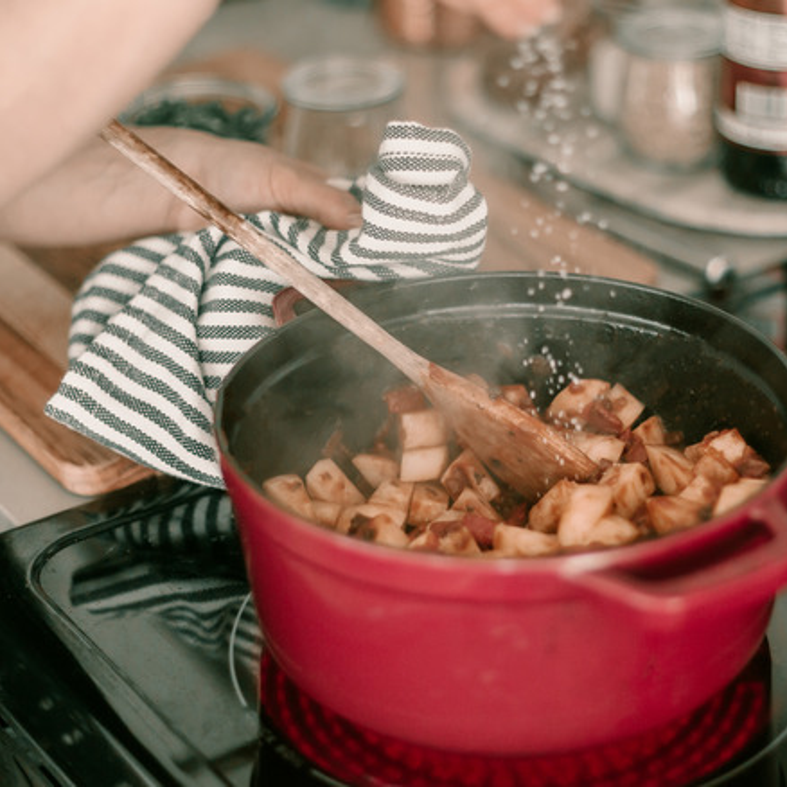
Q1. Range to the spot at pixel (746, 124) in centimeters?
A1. 113.0

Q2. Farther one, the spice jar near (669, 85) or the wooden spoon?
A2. spice jar

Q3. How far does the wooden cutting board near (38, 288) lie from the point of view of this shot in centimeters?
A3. 107.0

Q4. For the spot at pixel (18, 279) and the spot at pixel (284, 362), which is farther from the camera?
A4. spot at pixel (18, 279)

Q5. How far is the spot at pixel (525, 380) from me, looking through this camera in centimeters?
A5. 91.9

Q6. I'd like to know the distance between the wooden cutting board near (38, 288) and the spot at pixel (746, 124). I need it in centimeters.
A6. 41.6

